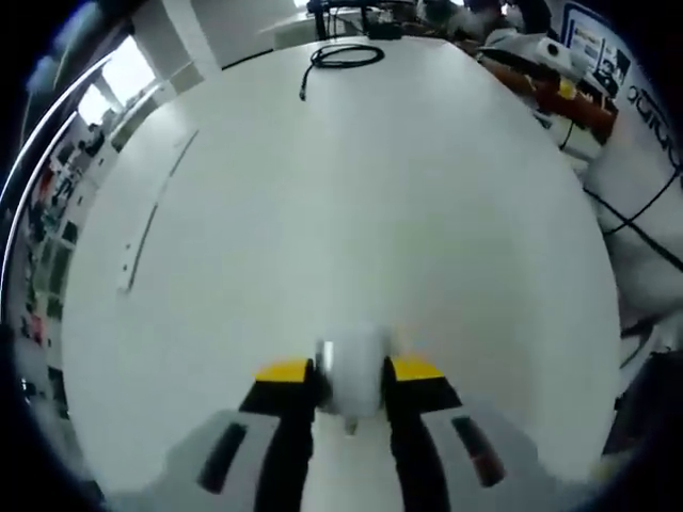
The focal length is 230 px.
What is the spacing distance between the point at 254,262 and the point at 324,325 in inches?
3.03

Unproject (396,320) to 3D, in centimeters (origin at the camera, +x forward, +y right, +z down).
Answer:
(13.9, 3.3, 4.3)

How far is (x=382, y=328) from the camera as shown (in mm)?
139

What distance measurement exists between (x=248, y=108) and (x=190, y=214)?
0.701 ft

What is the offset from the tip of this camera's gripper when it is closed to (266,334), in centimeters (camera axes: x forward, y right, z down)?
(2.3, -5.4, 0.6)

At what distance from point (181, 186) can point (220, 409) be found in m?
0.272

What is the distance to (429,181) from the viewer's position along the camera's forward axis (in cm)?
17.7

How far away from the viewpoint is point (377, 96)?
0.802ft

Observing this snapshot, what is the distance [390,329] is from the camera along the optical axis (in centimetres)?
13.7

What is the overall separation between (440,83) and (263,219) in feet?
1.078

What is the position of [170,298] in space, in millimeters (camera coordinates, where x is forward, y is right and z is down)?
(171, -175, 43)

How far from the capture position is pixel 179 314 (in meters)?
0.163

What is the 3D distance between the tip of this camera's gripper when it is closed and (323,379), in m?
0.032

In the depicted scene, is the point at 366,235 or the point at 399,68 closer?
the point at 366,235

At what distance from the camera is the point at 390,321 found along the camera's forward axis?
13.9 cm

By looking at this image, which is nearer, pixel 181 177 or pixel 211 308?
pixel 211 308

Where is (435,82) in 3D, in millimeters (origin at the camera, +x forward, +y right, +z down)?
(253, 141, -269)

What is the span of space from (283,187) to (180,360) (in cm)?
18.9

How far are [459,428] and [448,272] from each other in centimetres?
11.4

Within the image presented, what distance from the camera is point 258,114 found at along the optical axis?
270 millimetres

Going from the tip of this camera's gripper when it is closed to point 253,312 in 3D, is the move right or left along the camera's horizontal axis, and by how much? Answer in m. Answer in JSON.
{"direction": "left", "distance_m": 0.067}

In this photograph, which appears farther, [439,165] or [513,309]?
[439,165]

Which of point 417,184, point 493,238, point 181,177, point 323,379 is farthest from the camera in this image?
point 181,177

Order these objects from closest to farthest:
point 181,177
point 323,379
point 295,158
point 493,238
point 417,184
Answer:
point 323,379
point 493,238
point 417,184
point 295,158
point 181,177

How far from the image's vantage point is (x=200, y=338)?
0.151 m

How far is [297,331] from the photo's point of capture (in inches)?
5.72

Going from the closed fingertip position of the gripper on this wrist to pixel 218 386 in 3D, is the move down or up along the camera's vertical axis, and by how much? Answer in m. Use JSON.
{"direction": "down", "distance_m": 0.054}
